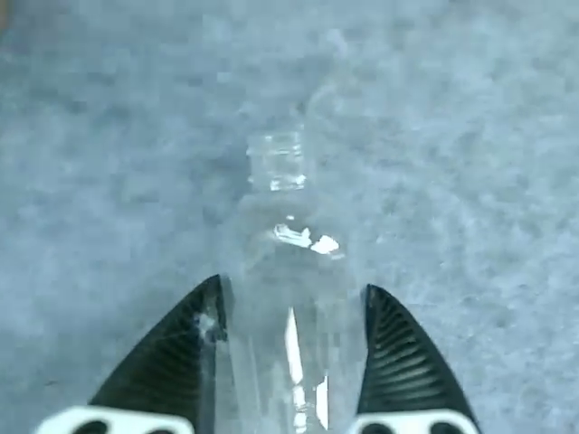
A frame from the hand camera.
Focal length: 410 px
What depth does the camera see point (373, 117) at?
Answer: 13.1 cm.
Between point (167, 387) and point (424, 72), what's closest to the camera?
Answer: Point (167, 387).
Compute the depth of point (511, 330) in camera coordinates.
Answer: 15.2 cm.
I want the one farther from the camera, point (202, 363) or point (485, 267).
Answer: Point (485, 267).
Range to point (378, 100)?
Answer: 13.0 cm.
